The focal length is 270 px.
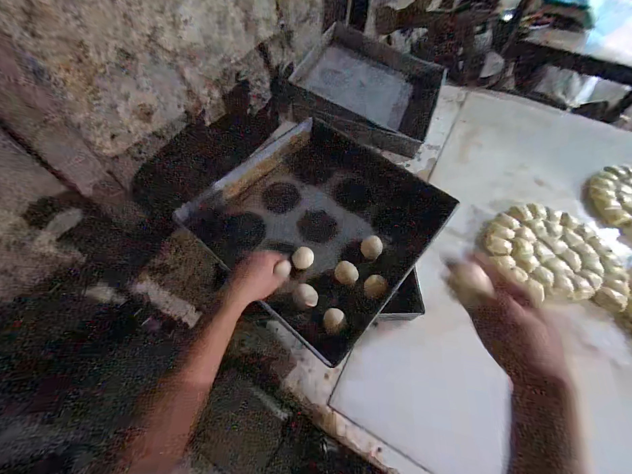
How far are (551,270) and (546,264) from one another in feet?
0.058

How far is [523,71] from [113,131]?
2.211 m

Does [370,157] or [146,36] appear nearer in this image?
[370,157]

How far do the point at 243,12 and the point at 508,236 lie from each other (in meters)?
1.051

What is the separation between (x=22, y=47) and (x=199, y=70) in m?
0.441

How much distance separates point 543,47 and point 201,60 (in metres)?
1.912

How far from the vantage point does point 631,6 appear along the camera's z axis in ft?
5.462

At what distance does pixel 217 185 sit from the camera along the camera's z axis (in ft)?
1.817

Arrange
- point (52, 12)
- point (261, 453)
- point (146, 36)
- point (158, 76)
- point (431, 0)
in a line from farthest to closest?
point (431, 0), point (158, 76), point (146, 36), point (52, 12), point (261, 453)

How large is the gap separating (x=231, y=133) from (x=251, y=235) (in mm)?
726

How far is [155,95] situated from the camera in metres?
0.810

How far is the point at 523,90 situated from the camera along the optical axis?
1755 millimetres

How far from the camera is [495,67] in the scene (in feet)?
3.503

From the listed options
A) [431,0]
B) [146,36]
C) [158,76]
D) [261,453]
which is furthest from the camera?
[431,0]

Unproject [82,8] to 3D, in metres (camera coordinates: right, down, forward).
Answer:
(-0.508, -0.497, 0.580)

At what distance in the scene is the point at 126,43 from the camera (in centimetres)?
67.1

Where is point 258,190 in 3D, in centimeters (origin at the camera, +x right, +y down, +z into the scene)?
(-12.9, -10.4, 59.8)

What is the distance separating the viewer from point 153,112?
82.9 centimetres

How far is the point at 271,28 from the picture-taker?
995 millimetres

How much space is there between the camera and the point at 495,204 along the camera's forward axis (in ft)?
2.308

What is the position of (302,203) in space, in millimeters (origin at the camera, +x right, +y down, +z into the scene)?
(-32, -79, 617)

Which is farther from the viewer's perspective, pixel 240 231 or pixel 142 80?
pixel 142 80

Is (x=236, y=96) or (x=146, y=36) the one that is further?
(x=236, y=96)
